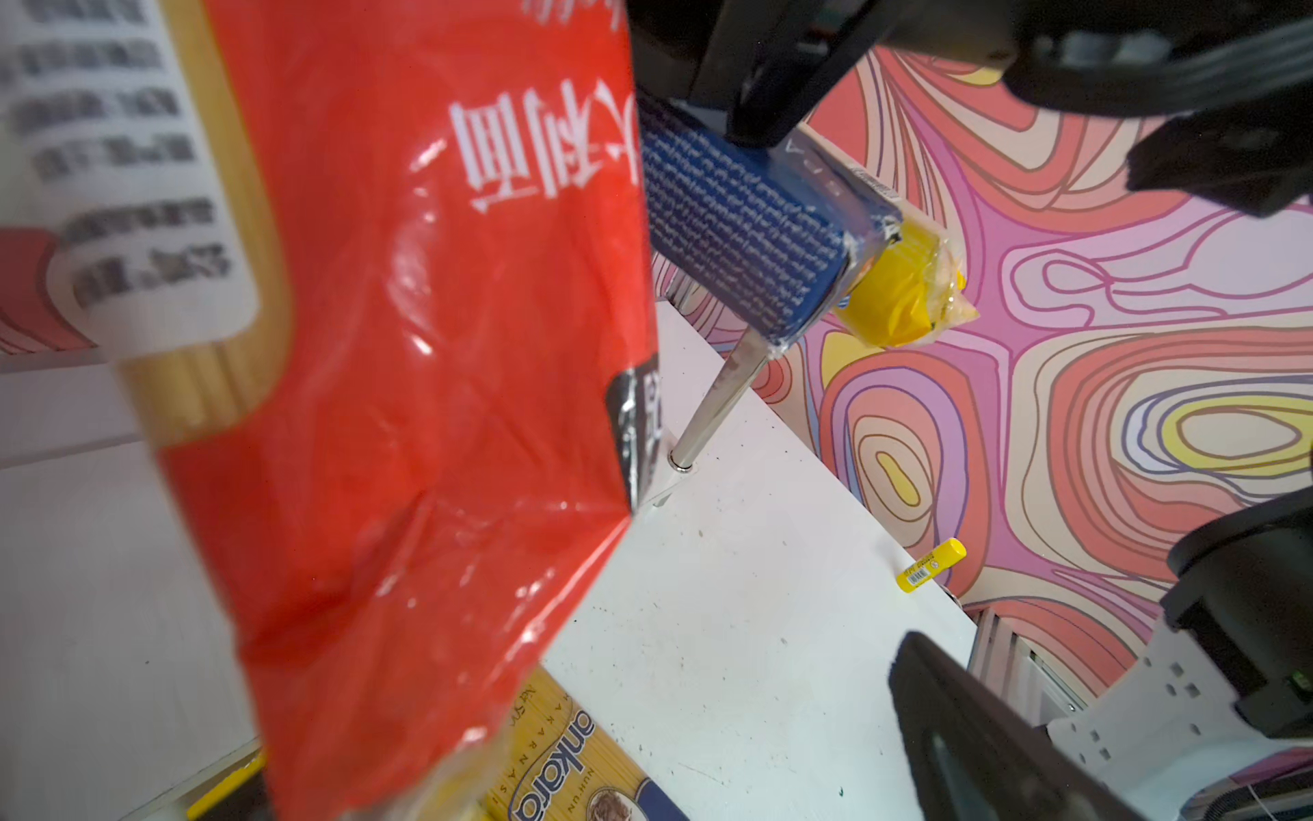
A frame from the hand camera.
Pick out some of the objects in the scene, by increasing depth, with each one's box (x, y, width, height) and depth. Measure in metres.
1. yellow pasta package: [483, 667, 204, 154]; 0.313 m
2. yellow glue stick: [897, 538, 69, 54]; 0.585 m

